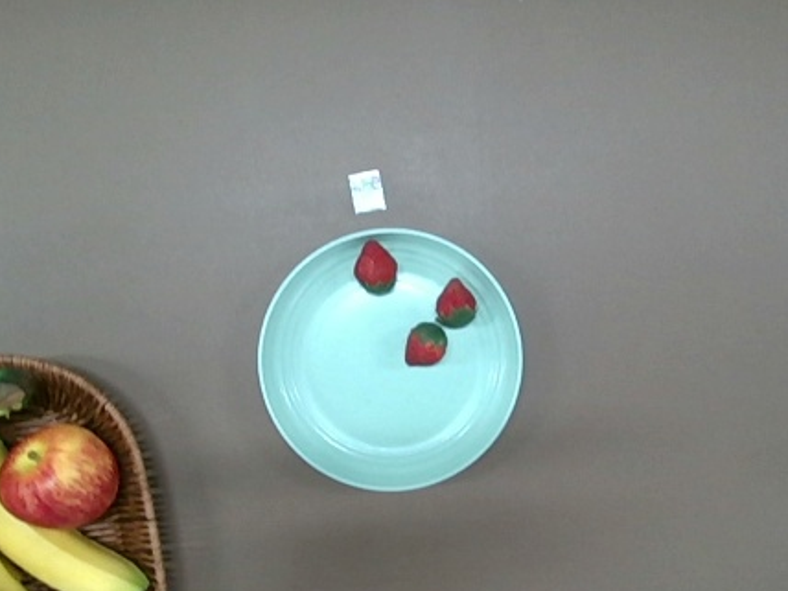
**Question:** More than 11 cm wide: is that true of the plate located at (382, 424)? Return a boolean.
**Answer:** true

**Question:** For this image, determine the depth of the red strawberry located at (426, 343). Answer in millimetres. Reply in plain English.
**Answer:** The camera is separated from the red strawberry located at (426, 343) by 527 mm.

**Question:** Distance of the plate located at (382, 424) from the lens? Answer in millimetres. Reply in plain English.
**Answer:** Along the camera's viewing axis, the plate located at (382, 424) is 557 mm out.

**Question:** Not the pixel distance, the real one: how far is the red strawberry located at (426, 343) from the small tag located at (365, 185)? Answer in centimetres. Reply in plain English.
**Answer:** As the crow flies, the red strawberry located at (426, 343) to the small tag located at (365, 185) is 13.1 cm.

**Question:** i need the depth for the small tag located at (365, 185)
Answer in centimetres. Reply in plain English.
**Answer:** The camera sees the small tag located at (365, 185) at a depth of 54.5 cm.

